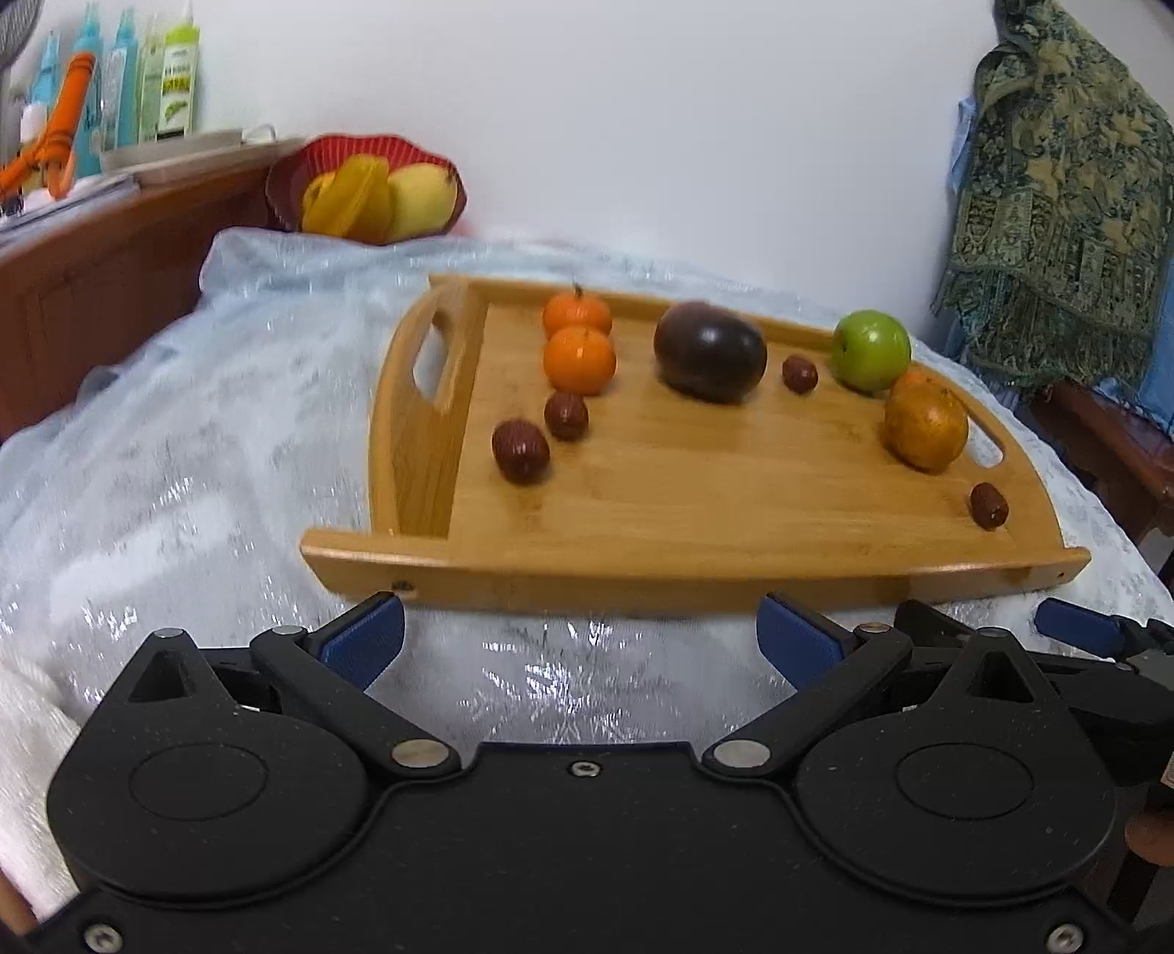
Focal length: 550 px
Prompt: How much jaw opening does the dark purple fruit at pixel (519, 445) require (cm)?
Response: Best guess: 2.1 cm.

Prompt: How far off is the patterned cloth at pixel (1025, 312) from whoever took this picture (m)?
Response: Around 0.586 m.

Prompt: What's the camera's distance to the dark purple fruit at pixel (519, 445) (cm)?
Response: That's 20.8 cm.

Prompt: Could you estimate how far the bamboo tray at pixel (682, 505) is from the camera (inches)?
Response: I'd estimate 8.8 in.

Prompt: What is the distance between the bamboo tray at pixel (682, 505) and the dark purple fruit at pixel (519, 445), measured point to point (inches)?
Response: ~2.8 in

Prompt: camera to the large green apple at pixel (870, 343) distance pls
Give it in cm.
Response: Depth: 32.5 cm.

